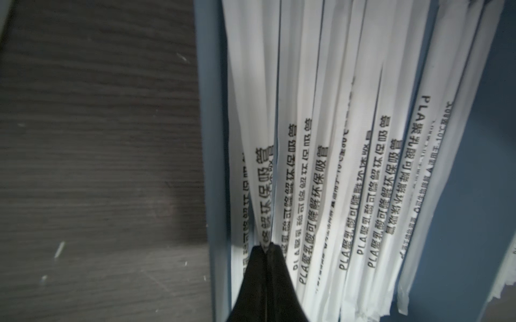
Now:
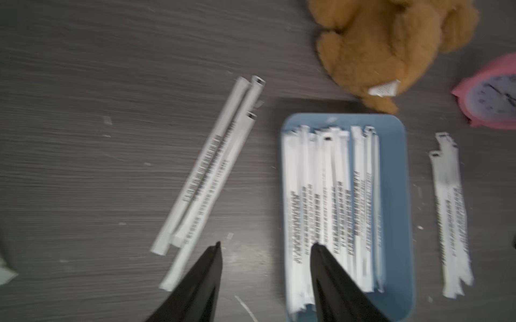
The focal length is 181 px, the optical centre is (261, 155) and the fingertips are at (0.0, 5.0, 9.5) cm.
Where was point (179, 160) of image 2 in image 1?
out of view
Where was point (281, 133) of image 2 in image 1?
out of view
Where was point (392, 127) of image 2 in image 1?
out of view
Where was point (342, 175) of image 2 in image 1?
[394, 104]
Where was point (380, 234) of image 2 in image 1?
[428, 232]
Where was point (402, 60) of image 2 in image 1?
out of view
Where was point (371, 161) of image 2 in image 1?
[461, 72]
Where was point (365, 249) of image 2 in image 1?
[396, 256]
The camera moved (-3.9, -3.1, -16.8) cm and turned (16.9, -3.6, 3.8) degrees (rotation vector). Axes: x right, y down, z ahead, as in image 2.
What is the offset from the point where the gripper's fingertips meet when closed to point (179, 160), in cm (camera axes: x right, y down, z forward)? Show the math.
In image 1: out of view, so can't triangulate
Estimated depth ≈ 23.6 cm
Right of the camera = (x - centre x) · depth / focal length = (179 - 261) · 23.6 / 181 = -10.7 cm
Down from the camera = (y - centre y) · depth / focal length = (160 - 155) · 23.6 / 181 = 0.7 cm
Offset = (right, down, depth) - fingertips = (-10.7, 0.7, 23.6) - (0.0, 5.0, 9.5) = (-10.7, -4.3, 14.1) cm
Between the fingers? no
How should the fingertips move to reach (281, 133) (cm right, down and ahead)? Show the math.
In image 1: out of view, so can't triangulate
Estimated depth ≈ 25.1 cm
Right of the camera ≈ 2.7 cm
Down from the camera ≈ -2.9 cm
Offset = (right, down, depth) - fingertips = (2.7, -2.9, 25.1) - (0.0, 5.0, 9.5) = (2.7, -7.9, 15.6) cm
Between the fingers? no
